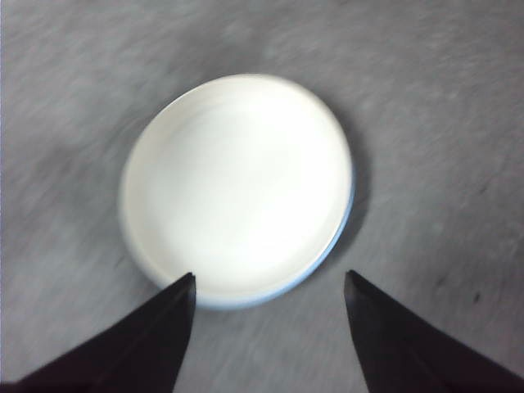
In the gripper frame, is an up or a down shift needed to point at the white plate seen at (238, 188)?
It's down in the gripper's frame.
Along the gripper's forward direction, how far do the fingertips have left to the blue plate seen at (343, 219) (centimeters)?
14.6 centimeters along the approach axis.
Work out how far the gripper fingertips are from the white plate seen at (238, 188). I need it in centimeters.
Estimated at 21.6 centimeters.
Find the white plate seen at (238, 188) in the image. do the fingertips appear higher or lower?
The fingertips are lower in the image.
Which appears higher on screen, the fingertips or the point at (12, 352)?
The fingertips are higher in the shot.
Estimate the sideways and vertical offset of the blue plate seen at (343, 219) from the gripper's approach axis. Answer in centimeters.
Move 5.5 centimeters right and 4.4 centimeters down.
